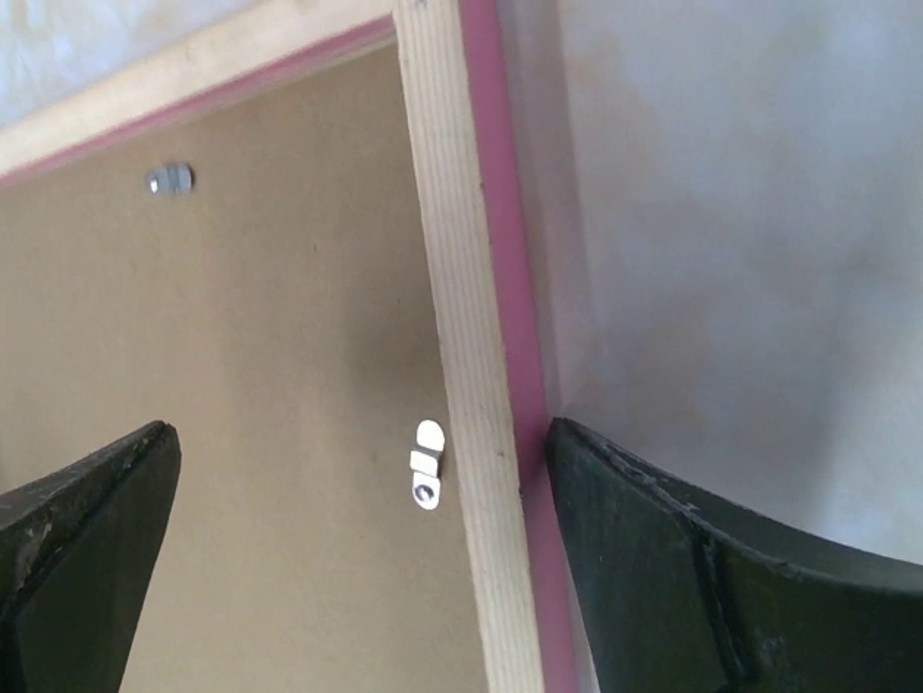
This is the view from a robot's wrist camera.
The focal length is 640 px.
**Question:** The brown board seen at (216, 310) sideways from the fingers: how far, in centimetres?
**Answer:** Estimate: 4.7 cm left.

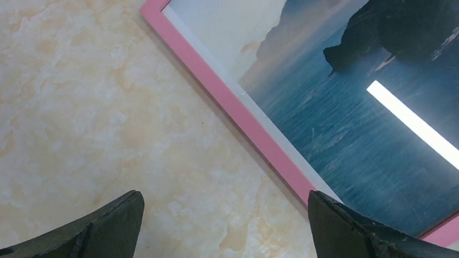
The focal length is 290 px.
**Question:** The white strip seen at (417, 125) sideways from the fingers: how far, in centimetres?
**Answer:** Estimate: 22.5 cm right.

